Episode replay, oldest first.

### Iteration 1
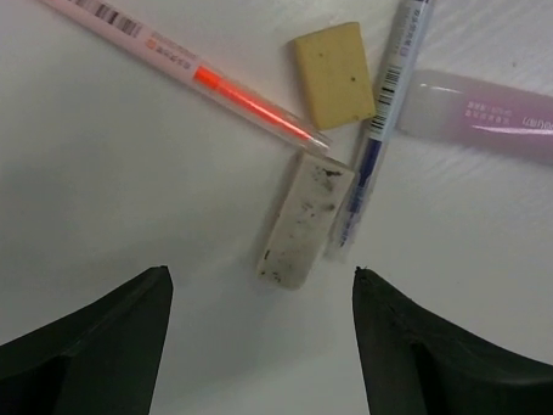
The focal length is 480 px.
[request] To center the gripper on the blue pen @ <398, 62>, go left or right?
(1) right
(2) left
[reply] (1)
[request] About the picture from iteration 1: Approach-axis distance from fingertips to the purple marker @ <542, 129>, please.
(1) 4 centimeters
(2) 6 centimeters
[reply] (2)

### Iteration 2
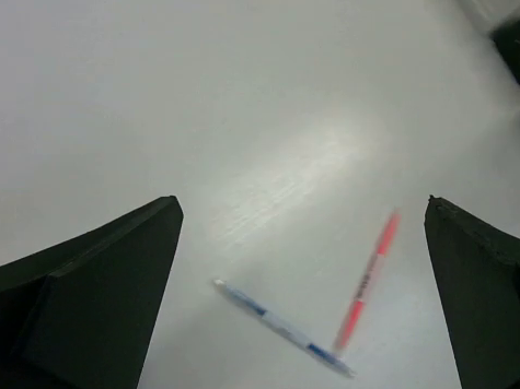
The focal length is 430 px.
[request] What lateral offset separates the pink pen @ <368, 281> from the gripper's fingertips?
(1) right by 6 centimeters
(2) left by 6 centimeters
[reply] (1)
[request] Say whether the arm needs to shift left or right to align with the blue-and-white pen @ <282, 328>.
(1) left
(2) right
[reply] (1)

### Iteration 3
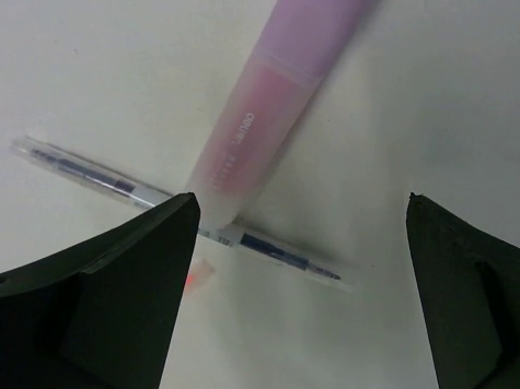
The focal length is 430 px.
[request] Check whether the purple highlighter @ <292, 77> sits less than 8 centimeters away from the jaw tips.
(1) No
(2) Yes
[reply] (2)

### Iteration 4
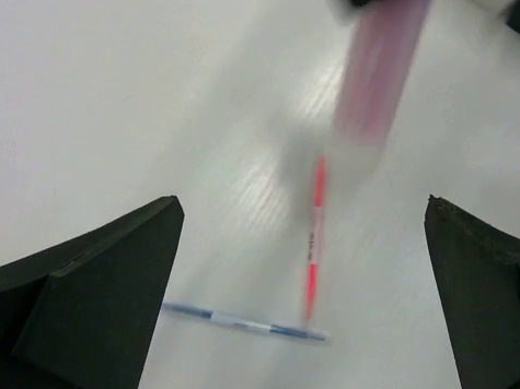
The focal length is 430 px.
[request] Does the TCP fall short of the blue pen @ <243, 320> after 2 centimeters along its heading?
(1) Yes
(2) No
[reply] (1)
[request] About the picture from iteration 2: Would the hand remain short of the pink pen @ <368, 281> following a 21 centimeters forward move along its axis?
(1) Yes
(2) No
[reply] (2)
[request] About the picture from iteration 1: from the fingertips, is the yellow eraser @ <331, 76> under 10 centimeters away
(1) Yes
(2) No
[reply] (1)
